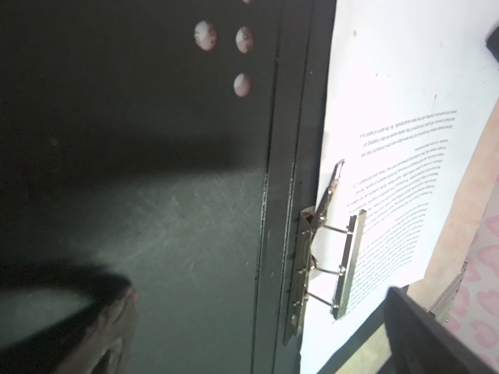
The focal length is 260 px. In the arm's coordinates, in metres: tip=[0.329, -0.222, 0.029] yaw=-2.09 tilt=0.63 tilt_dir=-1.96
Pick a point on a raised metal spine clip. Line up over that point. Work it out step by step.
Raised metal spine clip: pixel (345, 263)
Going straight down, the gripper lands at: (223, 262)
Error right in the picture ≈ 0.070 m
Error up in the picture ≈ -0.029 m
Picture right, in the arm's axes = (cos(yaw), sin(yaw)) = (cos(-2.09), sin(-2.09)) = (-0.496, -0.868)
Picture up, in the arm's axes = (-sin(yaw), cos(yaw)) = (0.868, -0.496)
Move = error right * picture right + error up * picture up = 0.070 * (-0.496, -0.868) + (-0.029) * (0.868, -0.496) = (-0.060, -0.046) m
Target = tip + move = (0.329, -0.222) + (-0.060, -0.046) = (0.269, -0.268) m
Length of the move = sqrt((-0.060)^2 + (-0.046)^2) = 0.076 m
Lined up before moving (within 0.02 m)? 0.076 >= 0.02, so no
